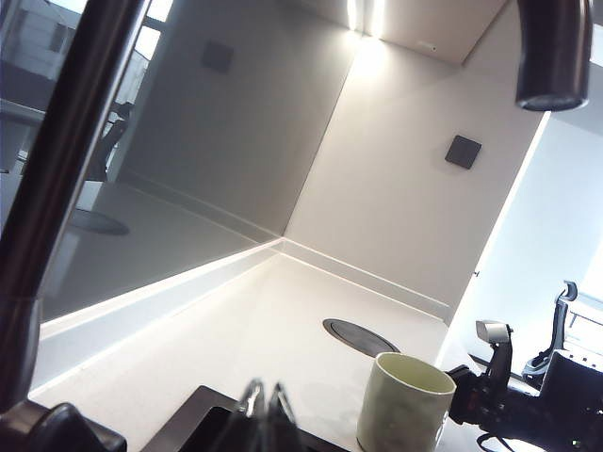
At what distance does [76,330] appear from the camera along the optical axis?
0.39 meters

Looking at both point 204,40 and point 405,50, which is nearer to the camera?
point 204,40

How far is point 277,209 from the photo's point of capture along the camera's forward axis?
1.16m

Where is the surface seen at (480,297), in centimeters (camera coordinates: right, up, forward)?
(160.4, -65.5, 401.5)

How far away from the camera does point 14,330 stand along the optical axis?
0.19 meters

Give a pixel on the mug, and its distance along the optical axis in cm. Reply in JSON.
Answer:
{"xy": [405, 404], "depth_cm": 44.0}

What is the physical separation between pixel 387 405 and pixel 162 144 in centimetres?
36.7

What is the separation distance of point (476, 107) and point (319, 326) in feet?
2.92

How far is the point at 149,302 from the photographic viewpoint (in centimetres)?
52.2

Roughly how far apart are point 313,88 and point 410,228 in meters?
0.57

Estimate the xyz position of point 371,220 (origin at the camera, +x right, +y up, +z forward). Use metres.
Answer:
(0.202, 0.021, 1.387)

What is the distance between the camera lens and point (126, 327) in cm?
48.7

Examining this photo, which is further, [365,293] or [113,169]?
[365,293]

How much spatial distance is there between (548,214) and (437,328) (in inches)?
126.95

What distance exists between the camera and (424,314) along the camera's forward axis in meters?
1.34

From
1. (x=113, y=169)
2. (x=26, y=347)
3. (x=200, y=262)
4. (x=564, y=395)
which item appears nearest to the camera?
(x=26, y=347)

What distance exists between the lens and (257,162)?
2.712ft

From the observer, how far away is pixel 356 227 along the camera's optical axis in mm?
1395
